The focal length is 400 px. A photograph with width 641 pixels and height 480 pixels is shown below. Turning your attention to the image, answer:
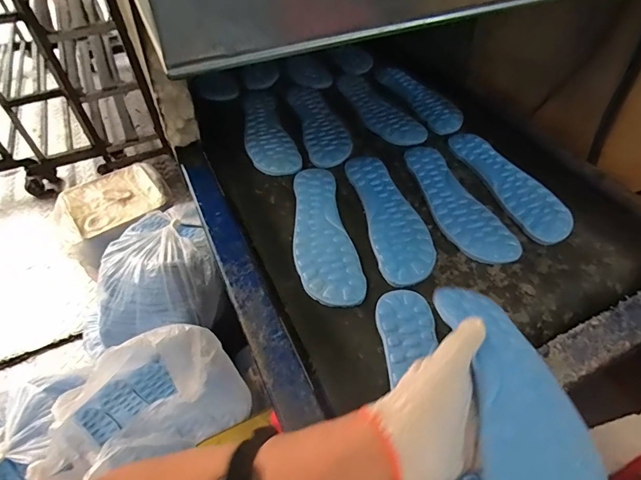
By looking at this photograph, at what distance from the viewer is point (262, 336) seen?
0.450m

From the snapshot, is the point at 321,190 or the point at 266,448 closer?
the point at 266,448

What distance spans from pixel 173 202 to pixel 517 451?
3.511 ft

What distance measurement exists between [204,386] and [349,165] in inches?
19.54

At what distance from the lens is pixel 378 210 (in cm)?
57.7

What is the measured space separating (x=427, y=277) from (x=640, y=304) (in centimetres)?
24.5

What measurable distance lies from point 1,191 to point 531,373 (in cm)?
208.2

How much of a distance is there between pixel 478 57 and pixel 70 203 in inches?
42.91

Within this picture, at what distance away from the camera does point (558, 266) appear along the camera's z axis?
0.512 metres

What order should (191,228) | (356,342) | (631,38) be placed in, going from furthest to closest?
(191,228) > (631,38) > (356,342)

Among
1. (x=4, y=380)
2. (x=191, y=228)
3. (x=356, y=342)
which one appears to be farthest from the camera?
(x=4, y=380)

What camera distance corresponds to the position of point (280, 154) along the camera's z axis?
0.665 meters

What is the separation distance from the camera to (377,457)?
0.850 feet

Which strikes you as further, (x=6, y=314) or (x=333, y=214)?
(x=6, y=314)

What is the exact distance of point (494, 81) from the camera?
2.593ft

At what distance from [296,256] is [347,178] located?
178 millimetres

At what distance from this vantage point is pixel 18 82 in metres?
2.030

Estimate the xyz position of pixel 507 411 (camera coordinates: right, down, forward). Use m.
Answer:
(0.140, 0.128, 0.297)

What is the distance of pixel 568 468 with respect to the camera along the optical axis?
27.1cm

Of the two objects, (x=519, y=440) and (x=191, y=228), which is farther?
(x=191, y=228)

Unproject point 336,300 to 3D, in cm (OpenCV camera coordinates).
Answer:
(2.0, 7.3, 47.9)

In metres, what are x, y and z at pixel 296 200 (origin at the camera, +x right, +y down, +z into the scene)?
(-0.035, -0.059, 0.596)

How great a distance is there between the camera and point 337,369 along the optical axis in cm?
43.1
